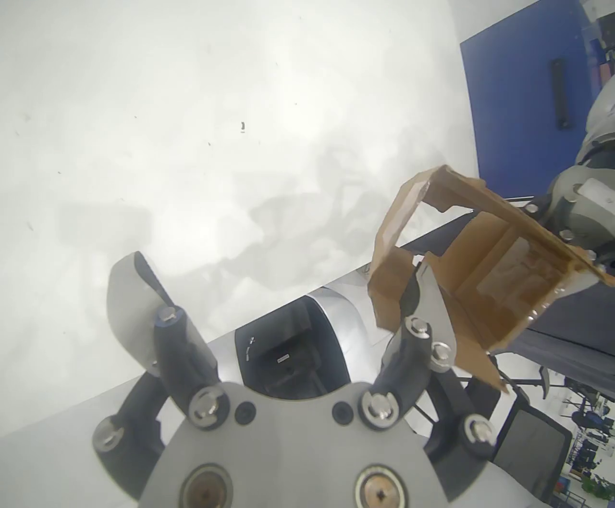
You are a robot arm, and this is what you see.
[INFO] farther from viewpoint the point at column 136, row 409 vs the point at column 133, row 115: The point at column 133, row 115.
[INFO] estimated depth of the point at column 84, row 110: 7.1 inches.
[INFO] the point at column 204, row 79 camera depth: 8.8 inches.
